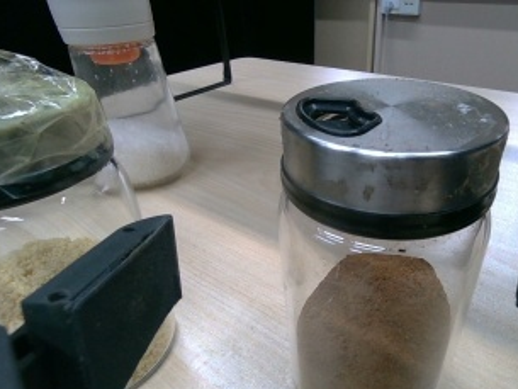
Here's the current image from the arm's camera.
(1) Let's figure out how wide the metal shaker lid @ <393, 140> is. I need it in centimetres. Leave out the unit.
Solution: 4.9
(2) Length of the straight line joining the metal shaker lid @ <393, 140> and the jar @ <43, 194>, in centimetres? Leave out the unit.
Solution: 9.3
